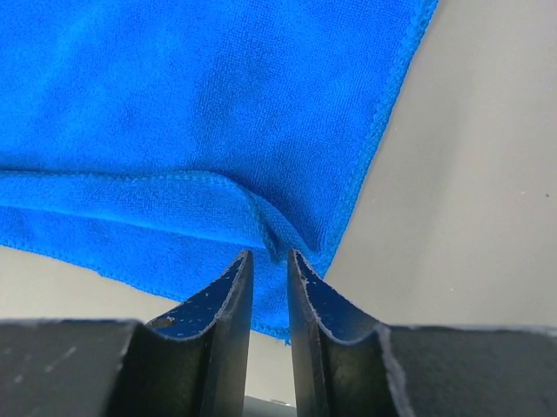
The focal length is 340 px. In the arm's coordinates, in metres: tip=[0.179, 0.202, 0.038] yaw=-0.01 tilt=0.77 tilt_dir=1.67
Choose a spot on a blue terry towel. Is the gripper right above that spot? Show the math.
Blue terry towel: at (184, 134)
Going straight down, the gripper lands at: (274, 248)
Offset right in the image ≈ -0.046 m
Offset up in the image ≈ 0.056 m
Image right, in the arm's axes = (cos(yaw), sin(yaw)) = (cos(-0.01), sin(-0.01)) = (1.000, -0.010)
Image up, in the arm's axes = (-sin(yaw), cos(yaw)) = (0.010, 1.000)
Move = offset right · image right + offset up · image up = -0.046 · (1.000, -0.010) + 0.056 · (0.010, 1.000) = (-0.045, 0.056) m
Target = tip + move = (0.179, 0.202) + (-0.045, 0.056) = (0.134, 0.258) m
Distance to move = √((-0.045)² + 0.056²) = 0.072 m
Lined up (within 0.02 m)? 0.072 ≥ 0.02, so no
